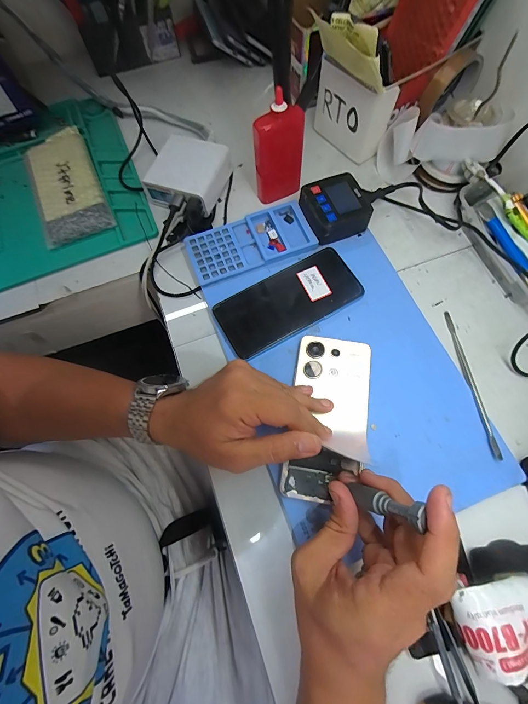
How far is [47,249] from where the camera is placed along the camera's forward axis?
0.402 meters

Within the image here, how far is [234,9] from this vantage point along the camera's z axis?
1.800 feet

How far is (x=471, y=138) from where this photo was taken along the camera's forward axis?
0.373 meters

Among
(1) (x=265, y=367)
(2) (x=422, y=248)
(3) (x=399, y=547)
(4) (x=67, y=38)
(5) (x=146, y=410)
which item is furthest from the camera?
(4) (x=67, y=38)

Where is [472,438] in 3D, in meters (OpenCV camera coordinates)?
(0.205, 0.085, 0.311)

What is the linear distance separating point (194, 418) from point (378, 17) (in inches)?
21.77

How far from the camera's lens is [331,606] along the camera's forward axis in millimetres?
194

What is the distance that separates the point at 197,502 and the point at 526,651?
1.220ft

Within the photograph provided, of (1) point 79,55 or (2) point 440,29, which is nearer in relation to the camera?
(2) point 440,29

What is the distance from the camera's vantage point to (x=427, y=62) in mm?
381

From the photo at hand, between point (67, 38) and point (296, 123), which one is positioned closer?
point (296, 123)

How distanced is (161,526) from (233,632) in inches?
6.46

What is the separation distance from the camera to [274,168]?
38.5 centimetres

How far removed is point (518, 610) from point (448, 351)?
227 millimetres

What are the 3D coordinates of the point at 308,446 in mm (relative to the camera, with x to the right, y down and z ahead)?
(35, 74, 246)

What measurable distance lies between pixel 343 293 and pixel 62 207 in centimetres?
37.4

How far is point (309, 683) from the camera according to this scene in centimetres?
21.0

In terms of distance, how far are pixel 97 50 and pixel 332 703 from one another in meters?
0.804

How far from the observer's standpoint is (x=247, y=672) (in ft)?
1.278

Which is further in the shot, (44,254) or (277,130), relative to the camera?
(44,254)

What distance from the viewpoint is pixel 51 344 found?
0.460m

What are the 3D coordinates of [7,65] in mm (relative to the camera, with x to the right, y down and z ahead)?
(-344, -384, 424)

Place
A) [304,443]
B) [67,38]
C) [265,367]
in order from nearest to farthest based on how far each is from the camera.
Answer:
[304,443] → [265,367] → [67,38]
